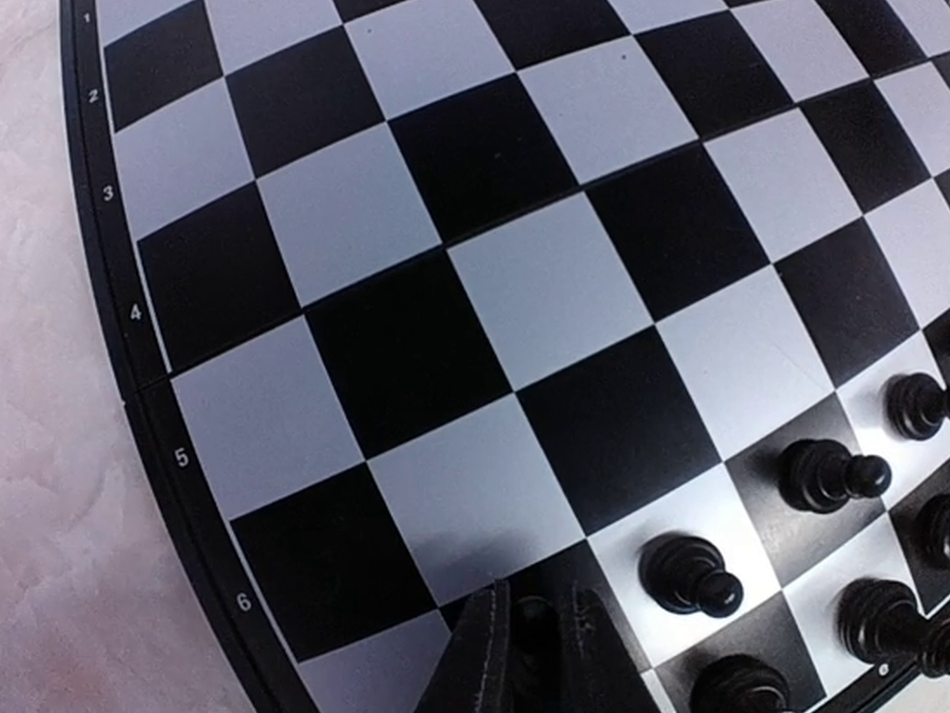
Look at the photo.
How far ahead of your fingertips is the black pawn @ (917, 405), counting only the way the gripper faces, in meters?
Roughly 0.032 m.
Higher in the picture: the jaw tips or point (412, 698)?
The jaw tips are higher in the picture.
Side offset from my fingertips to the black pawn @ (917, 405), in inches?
Approximately 3.4 in to the right.
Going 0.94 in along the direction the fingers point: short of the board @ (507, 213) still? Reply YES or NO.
YES
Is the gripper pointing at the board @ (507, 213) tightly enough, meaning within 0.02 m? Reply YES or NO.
NO
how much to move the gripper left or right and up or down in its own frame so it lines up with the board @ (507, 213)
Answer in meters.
You'd move 0.005 m to the left and 0.050 m up.
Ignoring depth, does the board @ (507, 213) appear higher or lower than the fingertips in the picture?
The board @ (507, 213) is higher in the picture.
